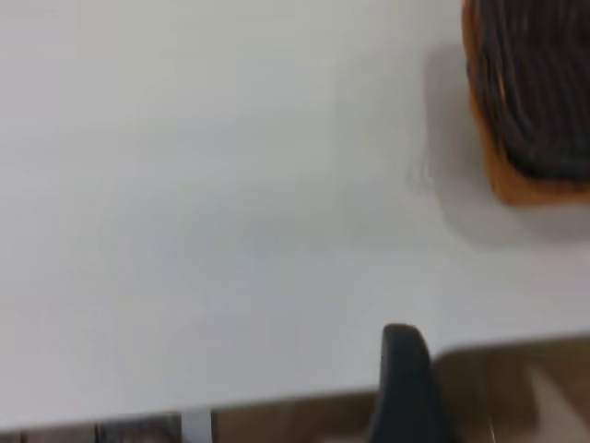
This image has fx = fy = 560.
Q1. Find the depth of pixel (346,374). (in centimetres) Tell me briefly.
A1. Approximately 45.7 cm.

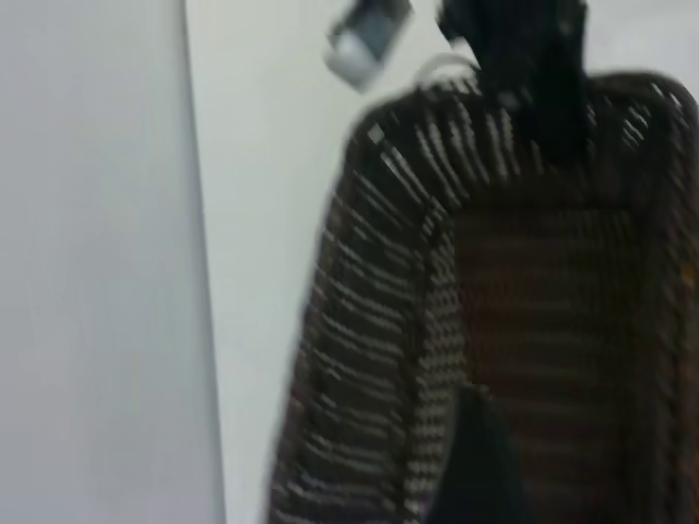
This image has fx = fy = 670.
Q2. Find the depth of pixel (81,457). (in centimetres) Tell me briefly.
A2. Approximately 58.1 cm.

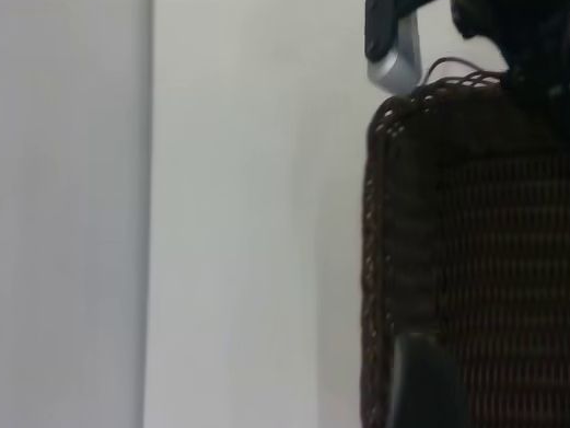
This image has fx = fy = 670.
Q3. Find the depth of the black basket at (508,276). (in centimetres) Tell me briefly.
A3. Approximately 51.7 cm.

